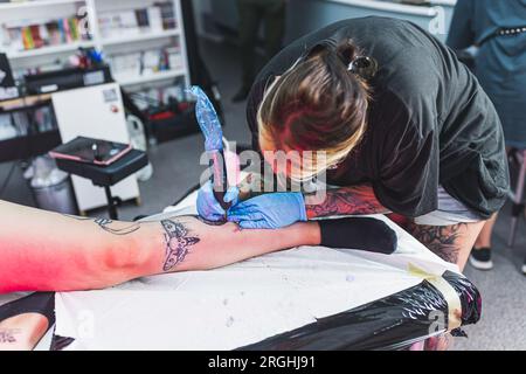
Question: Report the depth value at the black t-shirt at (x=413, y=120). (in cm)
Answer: ~141.4 cm

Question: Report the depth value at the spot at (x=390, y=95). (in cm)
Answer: ~141.9 cm

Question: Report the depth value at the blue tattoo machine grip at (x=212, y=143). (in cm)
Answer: ~158.9 cm

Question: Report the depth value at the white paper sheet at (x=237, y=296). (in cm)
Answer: ~160.1 cm

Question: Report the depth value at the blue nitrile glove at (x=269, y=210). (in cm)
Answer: ~170.1 cm

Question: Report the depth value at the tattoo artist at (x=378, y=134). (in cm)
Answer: ~148.1 cm

